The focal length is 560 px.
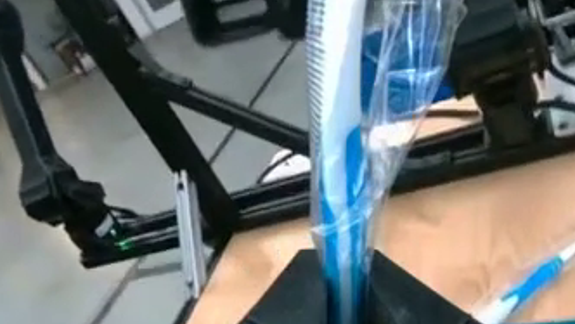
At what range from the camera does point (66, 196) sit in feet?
2.587

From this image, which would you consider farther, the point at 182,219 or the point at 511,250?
the point at 182,219

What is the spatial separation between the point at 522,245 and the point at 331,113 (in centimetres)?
42.9

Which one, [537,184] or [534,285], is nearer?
[534,285]

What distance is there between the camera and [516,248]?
0.462 m

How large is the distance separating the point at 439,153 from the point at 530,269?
0.658 feet

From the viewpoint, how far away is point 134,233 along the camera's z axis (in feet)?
2.769

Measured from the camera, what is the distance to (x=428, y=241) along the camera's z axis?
52.4 cm

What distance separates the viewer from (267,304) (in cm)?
8.0

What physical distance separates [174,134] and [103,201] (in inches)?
9.94

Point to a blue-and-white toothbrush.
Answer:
(355, 52)

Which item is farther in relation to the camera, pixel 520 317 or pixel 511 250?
pixel 511 250

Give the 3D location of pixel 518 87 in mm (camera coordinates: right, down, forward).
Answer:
(213, -68, 523)

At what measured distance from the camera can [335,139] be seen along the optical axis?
85 mm

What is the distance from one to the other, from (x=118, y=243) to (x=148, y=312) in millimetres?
1670

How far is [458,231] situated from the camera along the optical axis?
51.6cm

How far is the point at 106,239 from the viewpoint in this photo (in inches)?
32.82

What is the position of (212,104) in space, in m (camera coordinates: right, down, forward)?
(-0.083, -0.062, 0.620)
